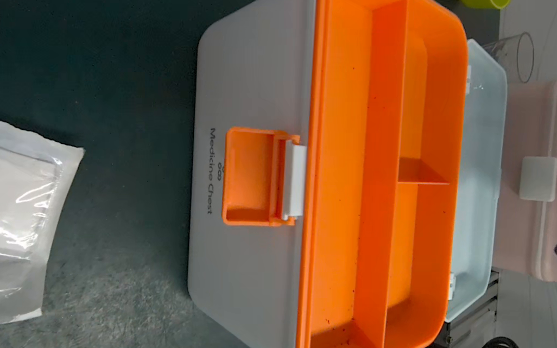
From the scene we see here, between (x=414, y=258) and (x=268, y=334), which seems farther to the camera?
(x=414, y=258)

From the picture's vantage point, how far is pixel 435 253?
27.9 cm

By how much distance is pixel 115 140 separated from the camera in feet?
0.76

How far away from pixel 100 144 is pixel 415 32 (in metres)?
0.22

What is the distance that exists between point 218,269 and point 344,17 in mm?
164

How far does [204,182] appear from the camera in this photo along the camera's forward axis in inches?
9.93

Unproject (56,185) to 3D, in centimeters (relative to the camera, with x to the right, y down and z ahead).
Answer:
(-13.3, 0.6, 20.9)

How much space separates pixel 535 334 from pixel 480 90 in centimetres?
50.2

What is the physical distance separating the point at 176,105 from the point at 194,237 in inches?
3.56

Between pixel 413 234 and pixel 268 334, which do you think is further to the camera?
pixel 413 234

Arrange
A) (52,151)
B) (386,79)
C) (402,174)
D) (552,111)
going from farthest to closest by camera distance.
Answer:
(552,111) → (402,174) → (386,79) → (52,151)

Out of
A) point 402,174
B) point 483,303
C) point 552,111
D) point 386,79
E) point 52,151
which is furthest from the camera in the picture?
point 483,303

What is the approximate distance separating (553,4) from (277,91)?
654 mm

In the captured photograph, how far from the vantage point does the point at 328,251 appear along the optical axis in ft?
0.73

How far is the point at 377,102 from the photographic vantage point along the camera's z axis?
23.8 centimetres

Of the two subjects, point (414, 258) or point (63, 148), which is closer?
point (63, 148)

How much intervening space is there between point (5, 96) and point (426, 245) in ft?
0.95

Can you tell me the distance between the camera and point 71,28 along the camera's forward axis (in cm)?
21.3

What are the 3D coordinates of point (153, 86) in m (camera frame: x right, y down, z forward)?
(-0.087, -0.056, 0.248)

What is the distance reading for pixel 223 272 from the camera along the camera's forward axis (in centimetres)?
22.6

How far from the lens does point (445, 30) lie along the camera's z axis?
0.26 meters

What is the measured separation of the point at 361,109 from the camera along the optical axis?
0.779 ft

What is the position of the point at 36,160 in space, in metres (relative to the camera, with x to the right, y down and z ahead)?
(-0.140, -0.007, 0.201)
